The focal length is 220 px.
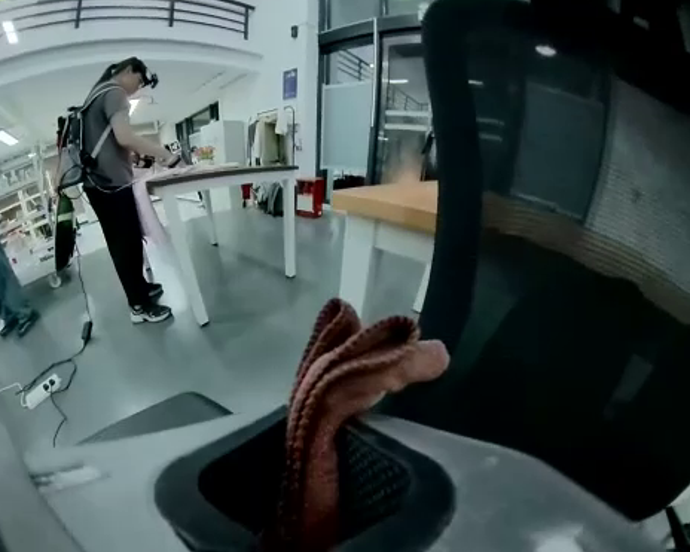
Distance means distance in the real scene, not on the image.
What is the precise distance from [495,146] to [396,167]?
2.95m

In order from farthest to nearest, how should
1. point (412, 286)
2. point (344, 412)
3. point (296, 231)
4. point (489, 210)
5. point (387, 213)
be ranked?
1. point (296, 231)
2. point (412, 286)
3. point (387, 213)
4. point (489, 210)
5. point (344, 412)

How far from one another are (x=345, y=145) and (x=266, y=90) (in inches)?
61.99

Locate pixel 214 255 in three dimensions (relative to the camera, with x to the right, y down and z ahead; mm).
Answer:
(-1147, -203, 1796)

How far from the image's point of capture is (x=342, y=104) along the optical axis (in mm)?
2757

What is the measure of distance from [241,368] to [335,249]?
1.43 meters

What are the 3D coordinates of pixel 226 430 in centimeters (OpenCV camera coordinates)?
(-3.9, 5.3, 6.0)

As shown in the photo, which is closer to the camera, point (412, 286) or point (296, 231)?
point (412, 286)

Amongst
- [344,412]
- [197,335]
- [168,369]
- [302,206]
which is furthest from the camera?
[302,206]

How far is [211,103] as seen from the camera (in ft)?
12.01

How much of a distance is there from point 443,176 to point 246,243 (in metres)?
2.20

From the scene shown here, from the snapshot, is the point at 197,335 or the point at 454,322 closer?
the point at 454,322

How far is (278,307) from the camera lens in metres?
1.25

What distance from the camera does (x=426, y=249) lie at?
0.27m

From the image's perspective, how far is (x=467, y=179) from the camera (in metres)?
0.15

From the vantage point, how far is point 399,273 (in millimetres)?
1785

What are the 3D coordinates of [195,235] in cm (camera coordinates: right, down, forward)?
(-166.8, -48.6, 219.9)

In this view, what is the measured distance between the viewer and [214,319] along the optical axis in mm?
1089

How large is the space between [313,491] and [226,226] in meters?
2.90

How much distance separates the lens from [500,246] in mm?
149

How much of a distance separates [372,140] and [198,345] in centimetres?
294.4

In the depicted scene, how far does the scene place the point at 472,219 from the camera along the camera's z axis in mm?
156

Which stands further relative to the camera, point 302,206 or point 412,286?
point 302,206
